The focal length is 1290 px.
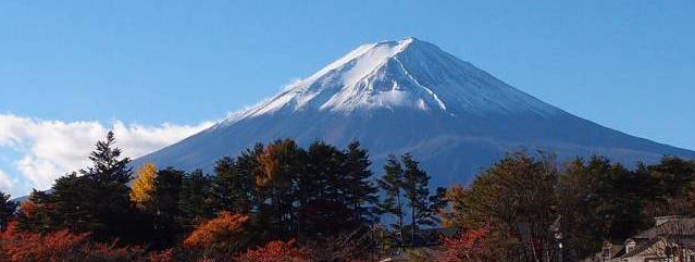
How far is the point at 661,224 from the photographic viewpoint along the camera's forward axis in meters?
54.7

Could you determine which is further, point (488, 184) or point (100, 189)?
point (100, 189)

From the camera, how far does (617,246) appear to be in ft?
189

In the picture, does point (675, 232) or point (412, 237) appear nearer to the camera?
point (675, 232)

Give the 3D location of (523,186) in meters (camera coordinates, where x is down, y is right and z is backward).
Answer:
(2.10, 6.68, -49.22)

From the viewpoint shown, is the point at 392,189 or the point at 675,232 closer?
the point at 675,232

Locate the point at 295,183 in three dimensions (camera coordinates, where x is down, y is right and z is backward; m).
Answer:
(2.83, -2.83, -70.13)

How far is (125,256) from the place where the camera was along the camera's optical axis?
61915 mm

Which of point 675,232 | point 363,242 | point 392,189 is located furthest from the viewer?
point 392,189

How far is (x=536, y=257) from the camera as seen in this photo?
159 ft

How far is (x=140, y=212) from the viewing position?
232 ft

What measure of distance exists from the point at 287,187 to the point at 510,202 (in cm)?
2232

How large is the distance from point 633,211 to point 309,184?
17.1 meters

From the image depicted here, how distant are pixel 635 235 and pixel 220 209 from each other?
21940 millimetres

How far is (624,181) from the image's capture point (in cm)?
6580

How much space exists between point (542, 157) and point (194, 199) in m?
23.6

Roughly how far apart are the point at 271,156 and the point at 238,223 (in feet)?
24.8

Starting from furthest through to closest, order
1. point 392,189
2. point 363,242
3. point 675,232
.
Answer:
point 392,189, point 363,242, point 675,232

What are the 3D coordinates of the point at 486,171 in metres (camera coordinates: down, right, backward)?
(1.68, 5.79, -53.99)

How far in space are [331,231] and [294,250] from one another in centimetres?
1096

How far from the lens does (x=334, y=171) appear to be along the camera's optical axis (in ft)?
232

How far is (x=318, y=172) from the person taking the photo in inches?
2764

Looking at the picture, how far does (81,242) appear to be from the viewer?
209ft
